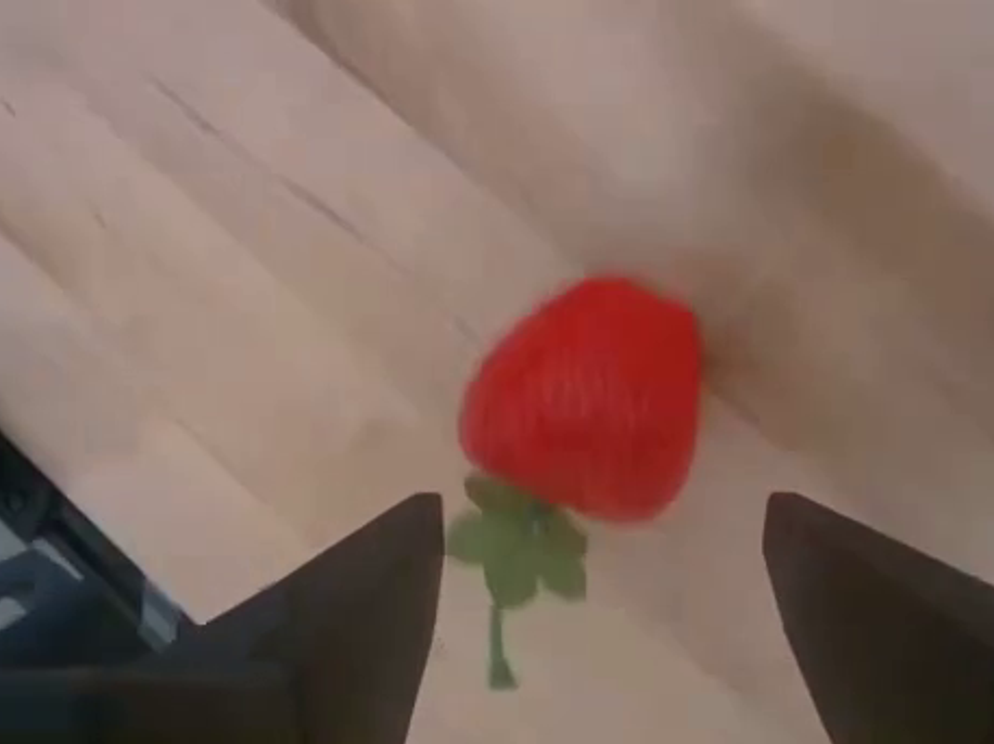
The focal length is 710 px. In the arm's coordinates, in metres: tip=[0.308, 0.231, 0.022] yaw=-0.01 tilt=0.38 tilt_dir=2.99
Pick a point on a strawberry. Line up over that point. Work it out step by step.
Strawberry: at (582, 400)
Going straight down, the gripper lands at: (621, 505)
Error right in the image ≈ -0.007 m
Error up in the image ≈ 0.017 m
Image right, in the arm's axes = (cos(yaw), sin(yaw)) = (cos(-0.01), sin(-0.01)) = (1.000, -0.010)
Image up, in the arm's axes = (-sin(yaw), cos(yaw)) = (0.010, 1.000)
Move = error right · image right + error up · image up = -0.007 · (1.000, -0.010) + 0.017 · (0.010, 1.000) = (-0.007, 0.017) m
Goal = tip + move = (0.308, 0.231) + (-0.007, 0.017) = (0.301, 0.248) m
Length of the move = √((-0.007)² + 0.017²) = 0.018 m
Already lined up (within 0.02 m)? 0.018 < 0.02, so yes
